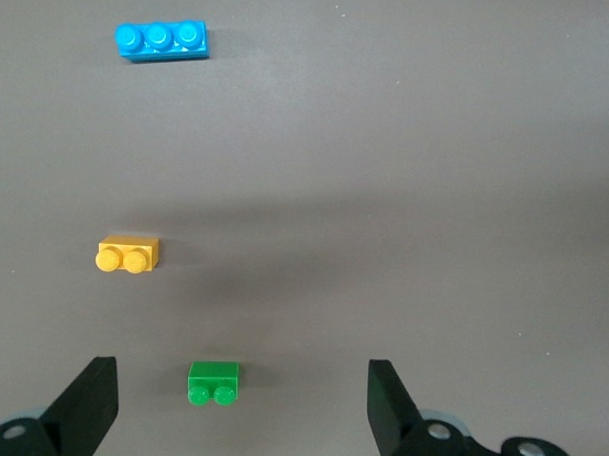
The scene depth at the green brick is 0.54 m.
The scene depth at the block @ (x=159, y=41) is 0.45 m.
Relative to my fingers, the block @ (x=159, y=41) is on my left.
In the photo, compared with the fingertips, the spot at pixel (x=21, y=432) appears lower.
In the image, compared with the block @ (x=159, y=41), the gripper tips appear lower.
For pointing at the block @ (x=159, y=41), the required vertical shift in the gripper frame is up.
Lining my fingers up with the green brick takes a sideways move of 0.07 m to the left.
